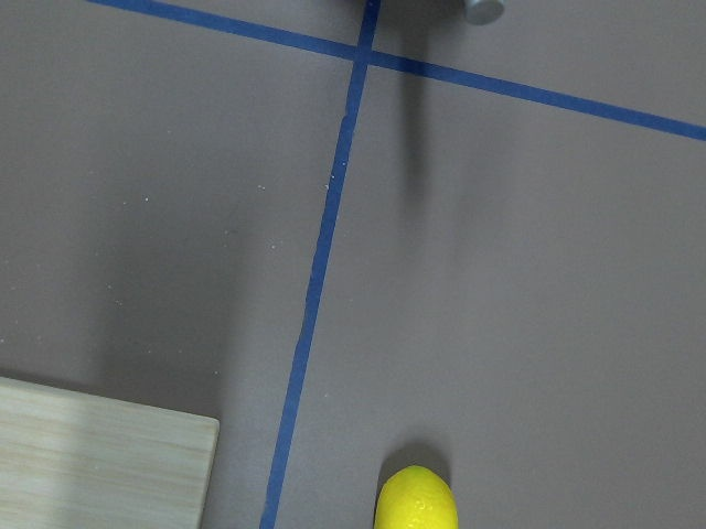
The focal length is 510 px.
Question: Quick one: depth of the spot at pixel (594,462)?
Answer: ~36.8 cm

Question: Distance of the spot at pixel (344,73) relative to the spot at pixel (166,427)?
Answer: ~26.8 cm

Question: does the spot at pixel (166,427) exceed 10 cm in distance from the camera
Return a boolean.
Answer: true

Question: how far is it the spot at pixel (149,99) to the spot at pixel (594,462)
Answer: ~40.4 cm

